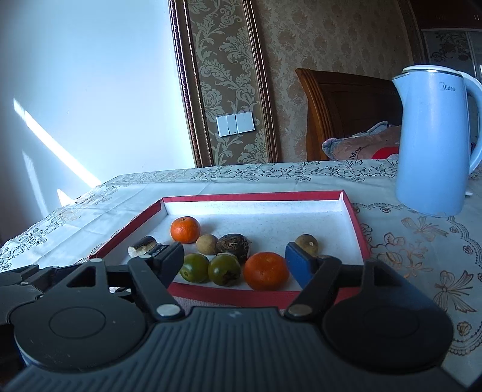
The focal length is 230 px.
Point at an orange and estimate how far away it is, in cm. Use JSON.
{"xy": [184, 229], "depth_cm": 30.2}
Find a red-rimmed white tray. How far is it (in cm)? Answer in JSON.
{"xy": [271, 219], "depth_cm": 33.5}
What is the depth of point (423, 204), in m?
0.262
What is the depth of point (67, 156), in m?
0.799
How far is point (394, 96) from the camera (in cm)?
141.5
